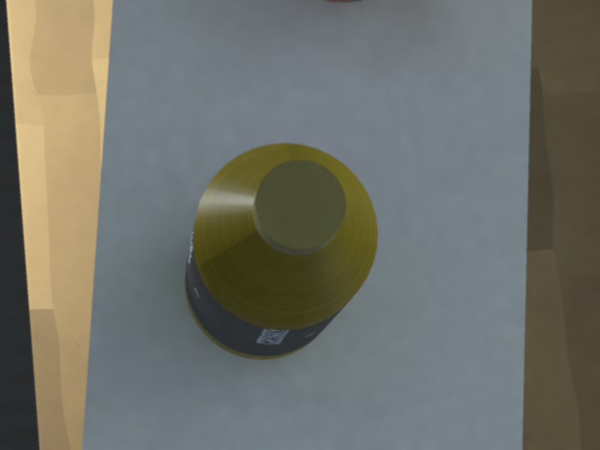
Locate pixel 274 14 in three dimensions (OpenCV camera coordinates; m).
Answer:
(-0.011, -0.093, 0.763)

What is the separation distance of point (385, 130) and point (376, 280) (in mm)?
67

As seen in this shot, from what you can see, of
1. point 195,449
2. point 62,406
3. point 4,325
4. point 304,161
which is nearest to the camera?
point 304,161

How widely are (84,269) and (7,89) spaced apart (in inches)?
31.40

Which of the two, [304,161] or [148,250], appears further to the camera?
[148,250]

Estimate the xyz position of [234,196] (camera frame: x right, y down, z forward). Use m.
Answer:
(-0.023, -0.010, 0.600)

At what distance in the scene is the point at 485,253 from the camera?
2.468 feet

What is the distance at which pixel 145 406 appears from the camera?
727 mm

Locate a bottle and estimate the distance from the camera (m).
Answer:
(277, 250), 0.575 m

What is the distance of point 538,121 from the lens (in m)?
1.473

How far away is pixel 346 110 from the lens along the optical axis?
758mm

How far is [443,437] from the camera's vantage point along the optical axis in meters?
0.736

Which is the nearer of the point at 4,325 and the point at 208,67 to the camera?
the point at 208,67

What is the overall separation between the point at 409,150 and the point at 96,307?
0.153 m

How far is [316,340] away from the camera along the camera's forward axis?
73.8 cm

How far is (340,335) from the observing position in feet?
2.427

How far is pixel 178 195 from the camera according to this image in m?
0.744
